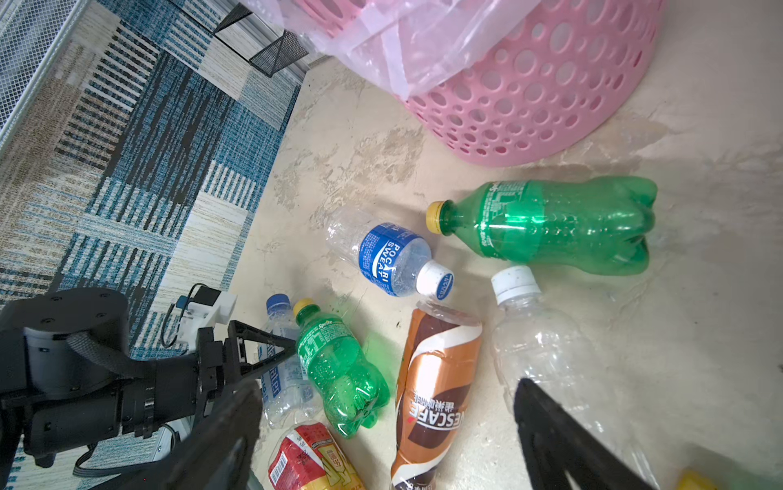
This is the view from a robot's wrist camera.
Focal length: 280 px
- Cutting a strip off one side of this photo to lose the yellow cap at (433, 211) but keep the green bottle at (583, 225), which side should I cut, right or left?
- Left
- If a sideways scanning beam hits the green bottle at (583, 225) after the yellow cap at (433, 211), is it travelling toward the right or left?
- Right
